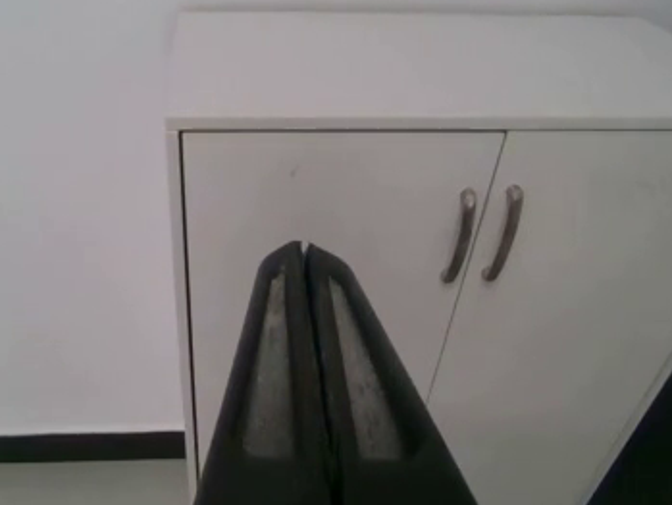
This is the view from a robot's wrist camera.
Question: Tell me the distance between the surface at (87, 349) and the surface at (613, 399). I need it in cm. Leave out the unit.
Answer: 75.7

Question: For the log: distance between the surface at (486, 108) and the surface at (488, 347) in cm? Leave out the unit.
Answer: 27.3

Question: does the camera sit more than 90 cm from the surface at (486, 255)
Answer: nope

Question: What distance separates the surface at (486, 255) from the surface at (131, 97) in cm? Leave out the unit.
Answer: 46.3

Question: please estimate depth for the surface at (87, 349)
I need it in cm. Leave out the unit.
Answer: 98.6

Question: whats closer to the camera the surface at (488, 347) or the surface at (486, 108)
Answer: surface at (486, 108)

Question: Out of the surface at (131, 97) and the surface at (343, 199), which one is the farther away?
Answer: surface at (131, 97)

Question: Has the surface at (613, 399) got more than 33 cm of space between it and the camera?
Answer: yep

